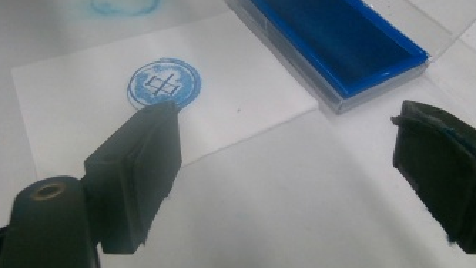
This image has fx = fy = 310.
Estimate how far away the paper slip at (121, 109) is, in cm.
17.5
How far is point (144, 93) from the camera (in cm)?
18.1
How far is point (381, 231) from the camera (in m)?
0.15
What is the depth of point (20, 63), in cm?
18.2
